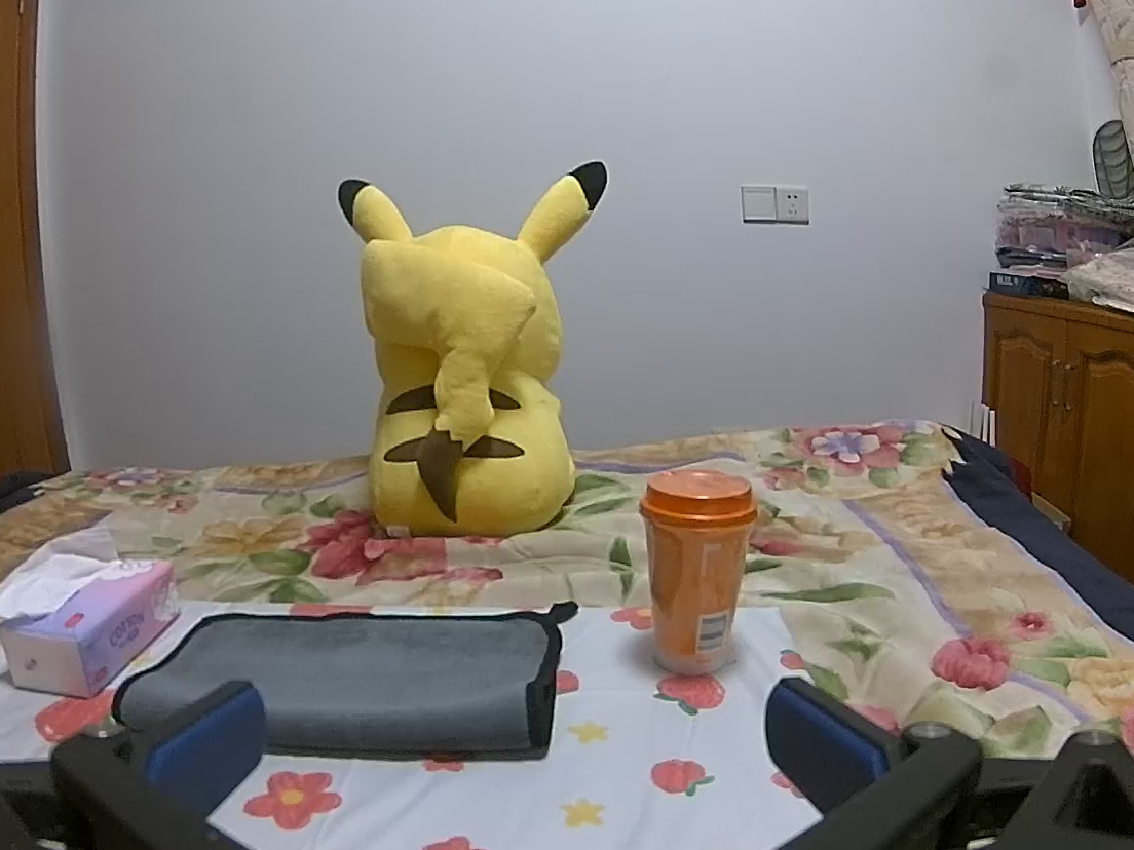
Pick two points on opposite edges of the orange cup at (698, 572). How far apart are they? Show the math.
Physical size ≈ 6.6 cm
Endpoints: (649, 572), (743, 572)
Apparent size = 743 − 649 = 94 px
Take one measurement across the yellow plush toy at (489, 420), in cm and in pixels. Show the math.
Physical size ≈ 36.1 cm
Endpoints: (476, 229), (498, 534)
Apparent size = √((498 − 476)² + (534 − 229)²) = 306 px
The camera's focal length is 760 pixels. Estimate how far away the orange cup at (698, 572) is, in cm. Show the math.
Depth = focal length × physical size / apparent size = 760 × 6.6 / 94 = 53.4 cm
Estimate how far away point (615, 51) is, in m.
1.616
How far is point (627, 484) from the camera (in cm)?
102.5
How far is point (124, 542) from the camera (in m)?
0.893
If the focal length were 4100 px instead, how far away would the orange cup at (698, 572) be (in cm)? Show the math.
Depth = focal length × physical size / apparent size = 4100 × 6.6 / 94 = 287.9 cm
